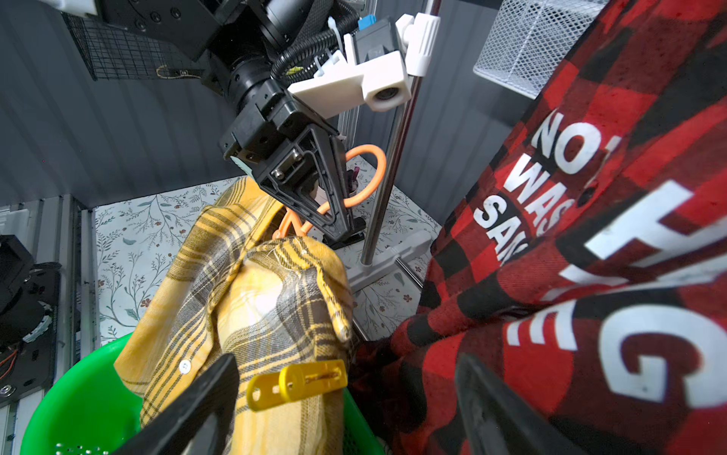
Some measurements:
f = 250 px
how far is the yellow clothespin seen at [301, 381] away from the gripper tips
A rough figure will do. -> About 3 cm.
